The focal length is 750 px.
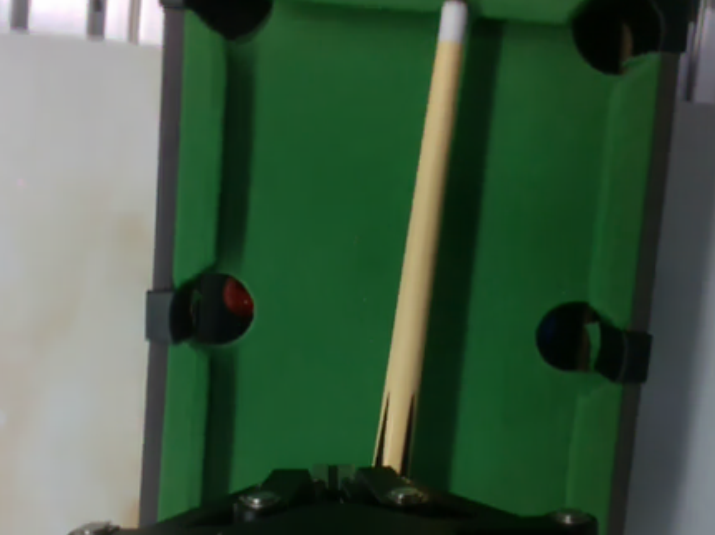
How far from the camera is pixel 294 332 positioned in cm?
35.9

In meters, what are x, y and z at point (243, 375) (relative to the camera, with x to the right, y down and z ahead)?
(-0.055, 0.052, 0.359)

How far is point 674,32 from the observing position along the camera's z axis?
34.1 centimetres

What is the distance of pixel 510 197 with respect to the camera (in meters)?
0.36

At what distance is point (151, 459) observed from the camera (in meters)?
0.34

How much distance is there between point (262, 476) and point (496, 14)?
24.4 cm

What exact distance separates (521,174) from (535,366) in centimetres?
9.3

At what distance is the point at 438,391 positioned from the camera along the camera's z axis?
365 mm

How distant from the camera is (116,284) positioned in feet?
1.34

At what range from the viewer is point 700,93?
0.42 m

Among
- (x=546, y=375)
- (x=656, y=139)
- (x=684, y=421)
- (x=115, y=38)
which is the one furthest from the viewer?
(x=684, y=421)

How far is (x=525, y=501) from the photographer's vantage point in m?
0.37

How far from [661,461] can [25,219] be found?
38.1cm

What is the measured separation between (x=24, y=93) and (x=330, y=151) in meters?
0.17

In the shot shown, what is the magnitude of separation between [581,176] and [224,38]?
0.18 m

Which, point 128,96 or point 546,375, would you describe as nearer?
point 546,375

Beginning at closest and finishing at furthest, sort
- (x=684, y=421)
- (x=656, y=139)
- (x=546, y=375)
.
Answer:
(x=656, y=139) → (x=546, y=375) → (x=684, y=421)

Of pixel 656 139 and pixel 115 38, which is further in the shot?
pixel 115 38

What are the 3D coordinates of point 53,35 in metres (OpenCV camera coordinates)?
(-0.159, -0.122, 0.393)

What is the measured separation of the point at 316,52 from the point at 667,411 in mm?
282

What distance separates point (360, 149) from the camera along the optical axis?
35.2 centimetres

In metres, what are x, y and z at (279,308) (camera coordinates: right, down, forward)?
(-0.037, 0.020, 0.357)

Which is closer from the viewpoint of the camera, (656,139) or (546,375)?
(656,139)
